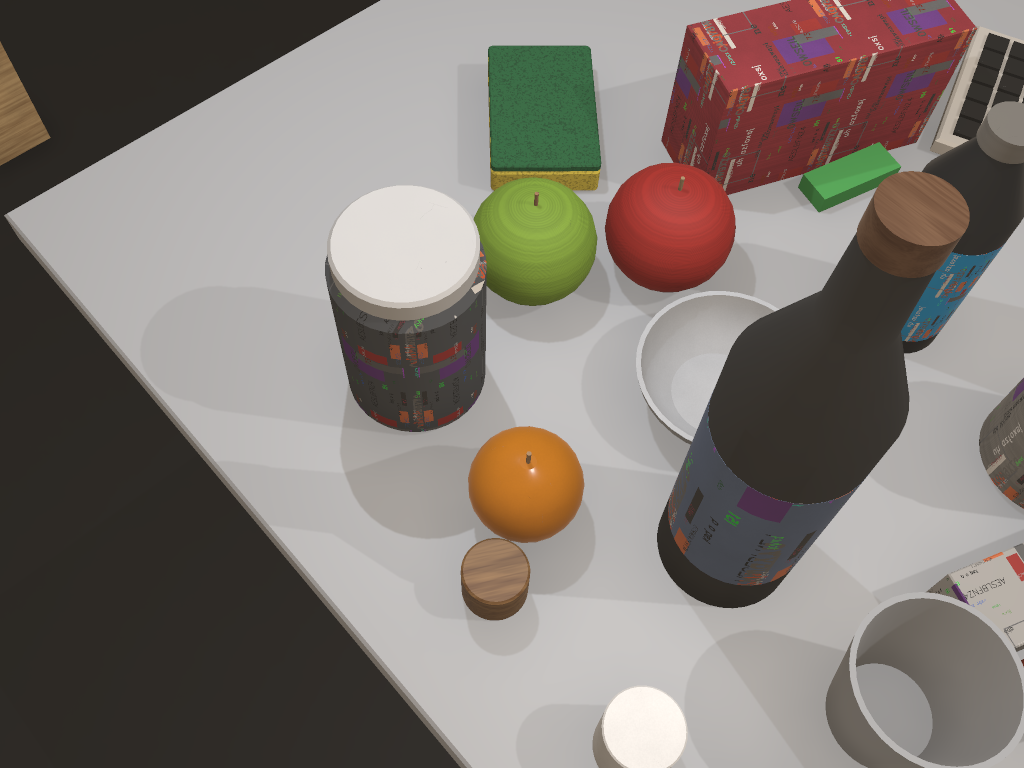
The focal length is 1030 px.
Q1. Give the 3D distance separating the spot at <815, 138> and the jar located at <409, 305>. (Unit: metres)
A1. About 0.341 meters, straight-line.

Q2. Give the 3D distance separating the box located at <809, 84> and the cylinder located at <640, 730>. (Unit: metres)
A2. About 0.400 meters, straight-line.

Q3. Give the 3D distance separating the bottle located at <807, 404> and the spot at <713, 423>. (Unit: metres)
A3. About 0.062 meters, straight-line.

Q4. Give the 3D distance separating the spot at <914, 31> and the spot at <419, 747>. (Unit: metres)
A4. About 0.962 meters, straight-line.

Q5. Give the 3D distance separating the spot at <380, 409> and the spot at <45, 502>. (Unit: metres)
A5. About 0.972 meters, straight-line.

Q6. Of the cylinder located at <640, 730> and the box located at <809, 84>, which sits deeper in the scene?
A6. Probably the box.

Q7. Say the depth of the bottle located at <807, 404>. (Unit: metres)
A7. 0.390 meters or so.

